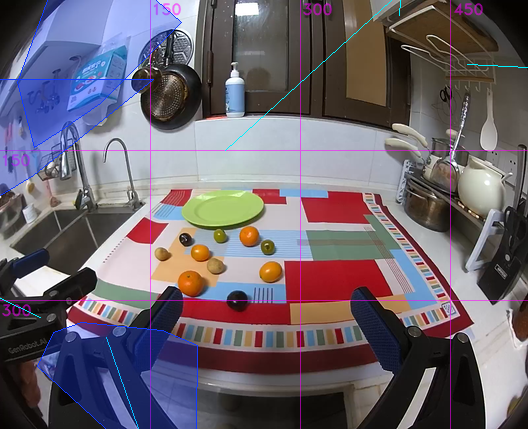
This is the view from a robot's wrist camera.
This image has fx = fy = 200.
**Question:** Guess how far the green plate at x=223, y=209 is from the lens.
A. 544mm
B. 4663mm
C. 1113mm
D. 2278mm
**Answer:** A

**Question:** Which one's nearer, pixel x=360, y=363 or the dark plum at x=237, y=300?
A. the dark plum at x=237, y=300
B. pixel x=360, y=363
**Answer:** B

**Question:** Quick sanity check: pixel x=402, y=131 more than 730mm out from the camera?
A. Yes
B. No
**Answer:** B

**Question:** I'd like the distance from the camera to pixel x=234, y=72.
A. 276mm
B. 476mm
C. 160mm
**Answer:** B

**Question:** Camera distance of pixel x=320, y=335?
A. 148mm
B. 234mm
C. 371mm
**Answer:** B

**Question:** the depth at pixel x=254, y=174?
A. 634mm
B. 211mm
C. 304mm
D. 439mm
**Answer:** A

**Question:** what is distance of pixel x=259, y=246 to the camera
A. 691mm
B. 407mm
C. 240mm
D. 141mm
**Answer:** B

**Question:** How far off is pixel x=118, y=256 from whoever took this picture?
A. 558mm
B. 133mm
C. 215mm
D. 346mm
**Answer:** D

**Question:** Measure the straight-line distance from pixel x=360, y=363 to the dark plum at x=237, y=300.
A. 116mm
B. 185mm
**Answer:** B

